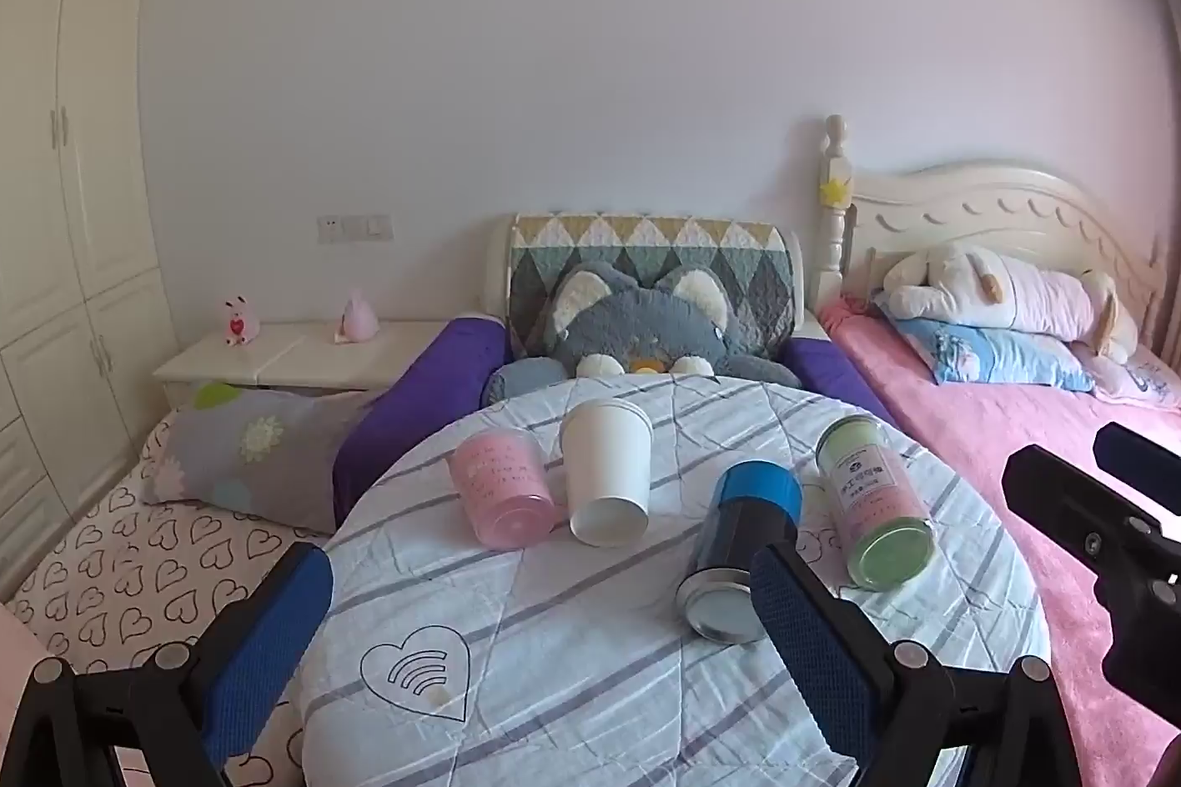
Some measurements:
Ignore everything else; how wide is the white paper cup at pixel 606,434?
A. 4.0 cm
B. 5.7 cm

B

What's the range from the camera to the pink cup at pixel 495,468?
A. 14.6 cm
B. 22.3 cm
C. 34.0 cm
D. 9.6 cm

C

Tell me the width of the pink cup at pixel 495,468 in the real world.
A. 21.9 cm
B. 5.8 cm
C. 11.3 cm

B

